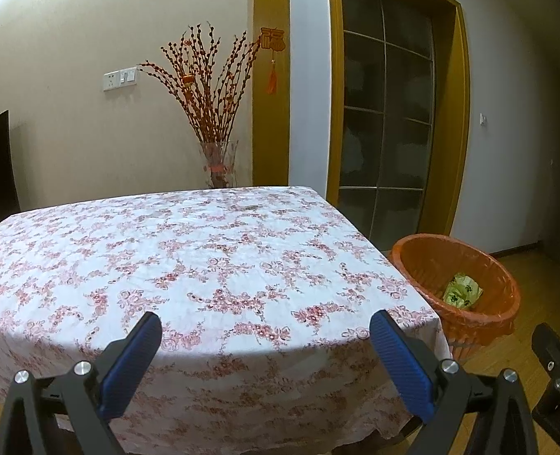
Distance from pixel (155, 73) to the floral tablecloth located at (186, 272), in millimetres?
About 990 millimetres apart.

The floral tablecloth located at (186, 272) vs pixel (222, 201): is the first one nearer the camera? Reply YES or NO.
YES

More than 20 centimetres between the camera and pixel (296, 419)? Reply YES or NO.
YES

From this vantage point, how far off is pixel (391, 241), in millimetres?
Looks like 1813 millimetres.

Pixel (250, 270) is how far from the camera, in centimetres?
I'd estimate 33.6 centimetres.

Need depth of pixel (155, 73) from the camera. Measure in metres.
Depth: 0.850 metres.

